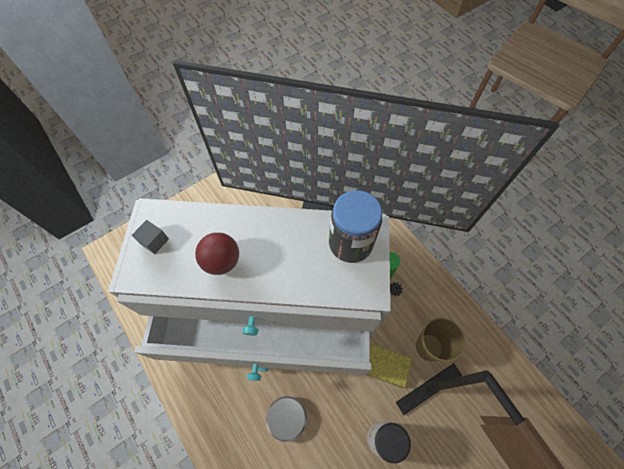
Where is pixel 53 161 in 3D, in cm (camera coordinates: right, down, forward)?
(-127.7, -36.2, 193.1)

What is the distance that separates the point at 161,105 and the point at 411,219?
75.87 inches

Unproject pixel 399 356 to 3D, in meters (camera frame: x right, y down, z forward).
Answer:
(0.195, 0.271, 0.868)

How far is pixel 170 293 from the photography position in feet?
2.016

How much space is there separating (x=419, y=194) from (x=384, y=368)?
0.385 metres

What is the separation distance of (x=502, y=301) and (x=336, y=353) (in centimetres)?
131.7

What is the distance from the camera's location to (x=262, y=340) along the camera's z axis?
0.793 metres

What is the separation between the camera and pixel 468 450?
2.673 ft

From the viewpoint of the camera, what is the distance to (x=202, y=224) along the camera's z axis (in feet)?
2.179

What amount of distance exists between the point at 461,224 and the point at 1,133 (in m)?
1.597

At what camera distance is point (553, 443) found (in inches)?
32.26

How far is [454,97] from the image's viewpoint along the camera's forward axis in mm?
2318

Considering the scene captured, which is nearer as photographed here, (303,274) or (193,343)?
(303,274)

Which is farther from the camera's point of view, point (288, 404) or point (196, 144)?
point (196, 144)

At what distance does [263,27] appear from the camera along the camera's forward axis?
2576mm

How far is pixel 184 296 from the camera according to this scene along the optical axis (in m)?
0.613
